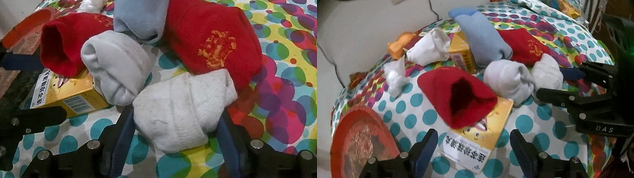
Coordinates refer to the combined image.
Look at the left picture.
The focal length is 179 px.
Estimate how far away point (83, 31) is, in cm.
16.0
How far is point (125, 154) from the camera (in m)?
0.088
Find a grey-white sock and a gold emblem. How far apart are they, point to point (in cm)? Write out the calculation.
Grey-white sock: at (116, 64), depth ≈ 11.9 cm
Gold emblem: at (212, 38), depth ≈ 13.2 cm
Difference in the image plane ≈ 7.1 cm
Depth difference = 13.2 − 11.9 = 1.3 cm
Total distance = √(difference in the image plane² + depth difference²) = √(7.1² + 1.3²) = 7.2 cm
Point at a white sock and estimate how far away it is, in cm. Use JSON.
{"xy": [183, 111], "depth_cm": 10.1}
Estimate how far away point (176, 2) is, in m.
0.161
